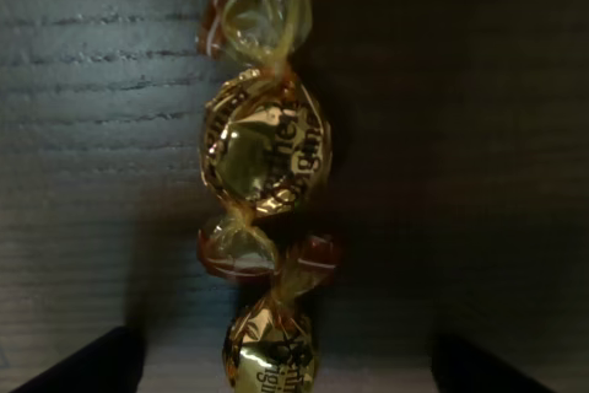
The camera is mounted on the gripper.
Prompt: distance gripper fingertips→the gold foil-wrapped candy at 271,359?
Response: The separation between the fingertips and the gold foil-wrapped candy at 271,359 measures 1.8 cm.

